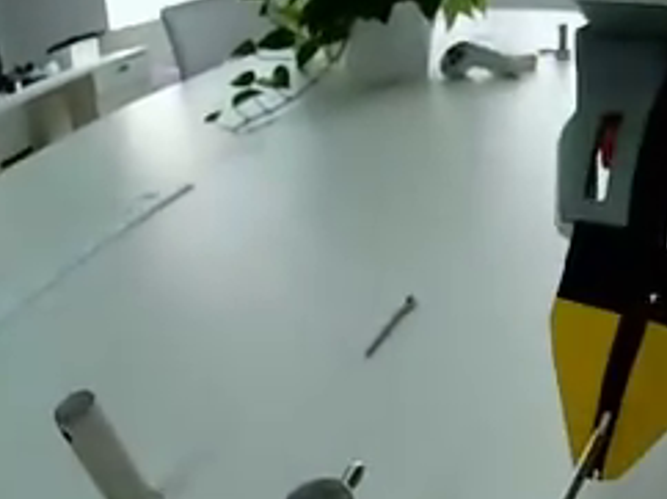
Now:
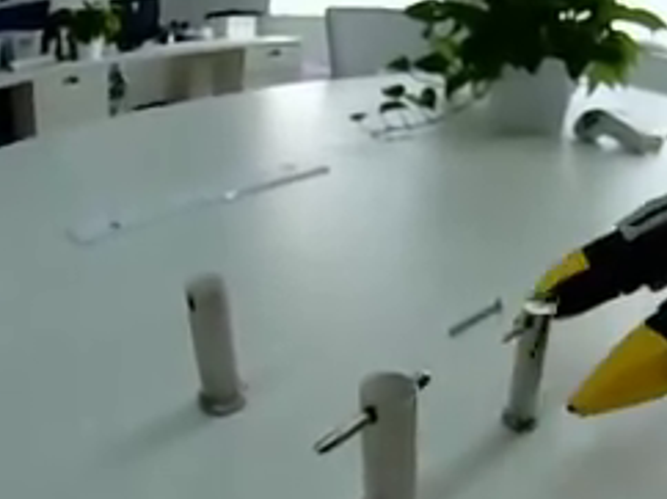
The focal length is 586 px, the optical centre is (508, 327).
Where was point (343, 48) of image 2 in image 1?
[186, 46]
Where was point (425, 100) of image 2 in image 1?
[279, 80]
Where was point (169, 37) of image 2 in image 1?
[16, 84]
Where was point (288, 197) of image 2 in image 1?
[157, 230]
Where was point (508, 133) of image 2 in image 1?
[371, 89]
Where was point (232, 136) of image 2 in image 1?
[90, 177]
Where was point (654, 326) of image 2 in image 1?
moved
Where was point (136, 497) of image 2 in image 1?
out of view
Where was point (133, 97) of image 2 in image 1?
out of view
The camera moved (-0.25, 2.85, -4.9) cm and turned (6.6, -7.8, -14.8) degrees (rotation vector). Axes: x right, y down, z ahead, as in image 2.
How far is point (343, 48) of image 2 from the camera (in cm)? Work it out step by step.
Match in image 1: (186, 46)
Lens distortion: too large to triangulate
Depth by eye: about 154.4 cm
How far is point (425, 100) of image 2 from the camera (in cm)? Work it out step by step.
Match in image 1: (279, 80)
Lens distortion: too large to triangulate
Depth by eye: about 74.0 cm
